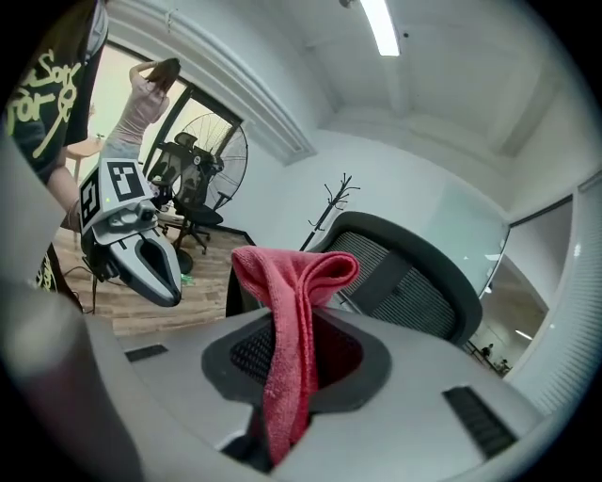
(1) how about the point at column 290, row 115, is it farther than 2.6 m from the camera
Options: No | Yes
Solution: No
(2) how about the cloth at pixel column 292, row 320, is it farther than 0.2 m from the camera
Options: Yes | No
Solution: No
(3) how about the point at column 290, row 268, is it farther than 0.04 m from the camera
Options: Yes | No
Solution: Yes
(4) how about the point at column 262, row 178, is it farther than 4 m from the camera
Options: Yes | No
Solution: No
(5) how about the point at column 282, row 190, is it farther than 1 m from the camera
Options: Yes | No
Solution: Yes
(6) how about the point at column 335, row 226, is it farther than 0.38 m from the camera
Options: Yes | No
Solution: No
